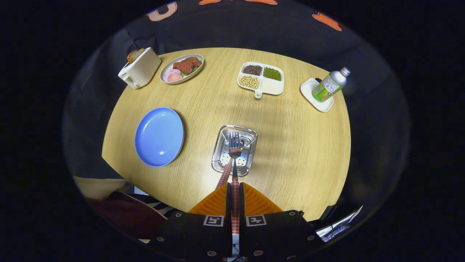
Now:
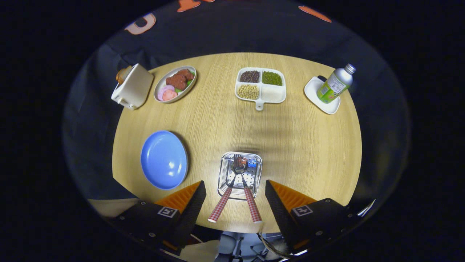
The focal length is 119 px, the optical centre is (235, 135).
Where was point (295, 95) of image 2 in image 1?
[292, 90]
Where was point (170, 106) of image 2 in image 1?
[174, 87]
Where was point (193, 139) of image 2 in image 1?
[192, 117]
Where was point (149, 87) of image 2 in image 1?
[155, 70]
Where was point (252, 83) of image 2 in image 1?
[253, 75]
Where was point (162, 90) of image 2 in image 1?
[168, 73]
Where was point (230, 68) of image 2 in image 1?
[235, 61]
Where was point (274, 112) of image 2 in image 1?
[270, 102]
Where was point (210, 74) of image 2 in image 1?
[216, 64]
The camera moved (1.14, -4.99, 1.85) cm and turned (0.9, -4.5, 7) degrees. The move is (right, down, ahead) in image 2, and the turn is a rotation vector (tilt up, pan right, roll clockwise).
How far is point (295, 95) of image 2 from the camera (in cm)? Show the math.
Match in image 1: (292, 90)
Lens distortion: too large to triangulate
Depth by eye ≈ 31.7 cm
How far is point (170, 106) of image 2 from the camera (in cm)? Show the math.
Match in image 1: (174, 87)
Lens distortion: too large to triangulate
Depth by eye ≈ 37.3 cm
